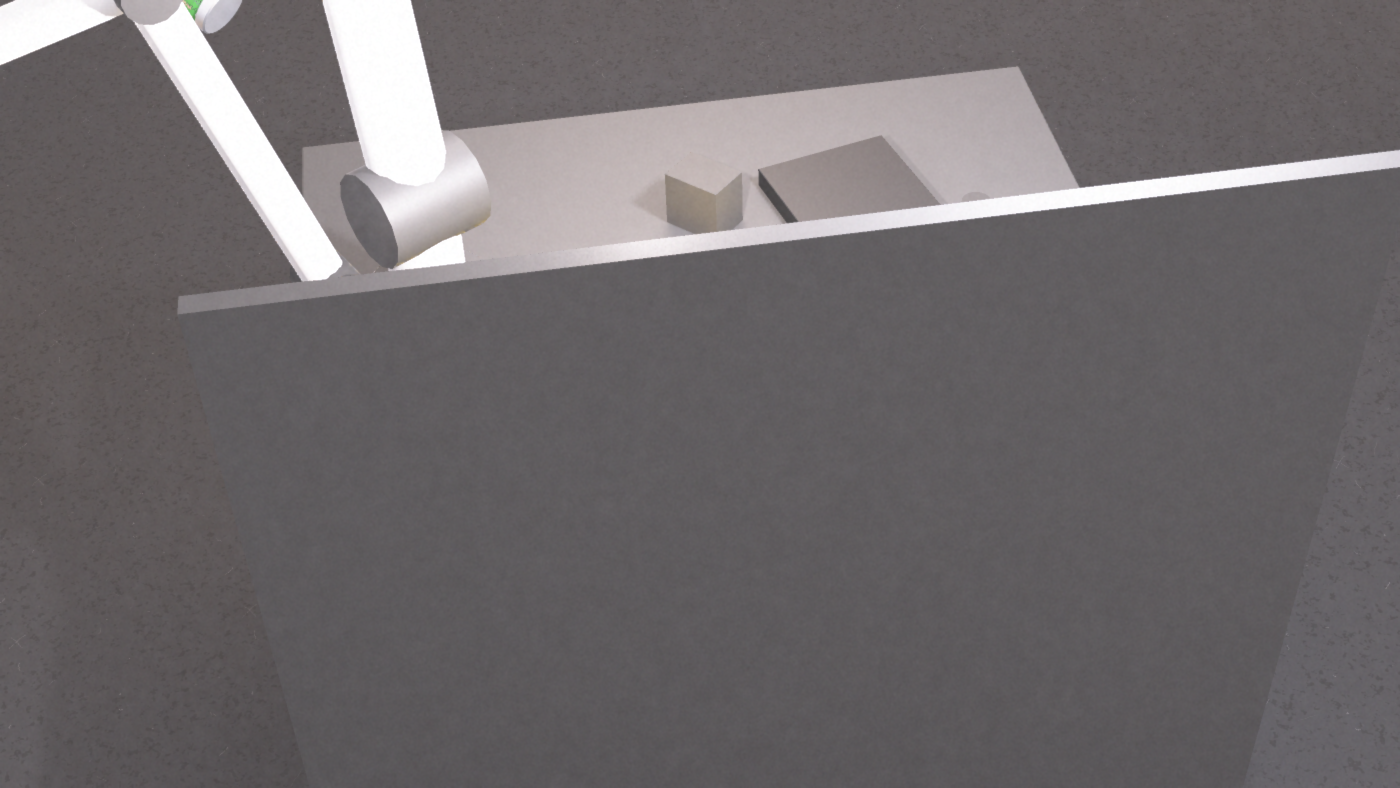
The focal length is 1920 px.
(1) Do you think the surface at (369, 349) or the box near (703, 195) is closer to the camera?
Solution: The surface at (369, 349)
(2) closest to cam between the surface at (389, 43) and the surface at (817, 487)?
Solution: The surface at (817, 487)
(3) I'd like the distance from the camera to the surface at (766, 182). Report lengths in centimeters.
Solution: ~221 cm
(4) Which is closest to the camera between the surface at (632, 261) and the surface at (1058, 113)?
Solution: The surface at (632, 261)
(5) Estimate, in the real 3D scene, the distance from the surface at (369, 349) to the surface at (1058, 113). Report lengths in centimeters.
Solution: ~227 cm
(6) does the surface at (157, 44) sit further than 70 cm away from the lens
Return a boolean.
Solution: True
